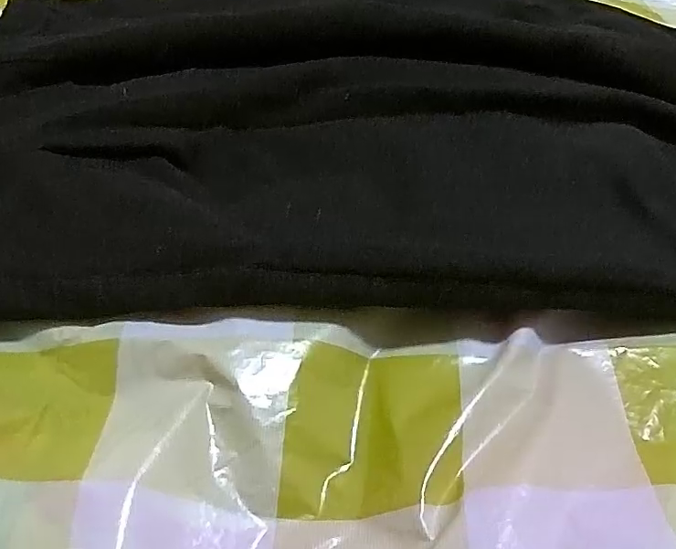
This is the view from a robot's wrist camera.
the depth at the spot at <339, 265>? ~0.217 meters
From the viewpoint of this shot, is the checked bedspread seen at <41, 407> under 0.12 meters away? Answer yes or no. No
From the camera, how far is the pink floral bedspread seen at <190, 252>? No pink floral bedspread visible
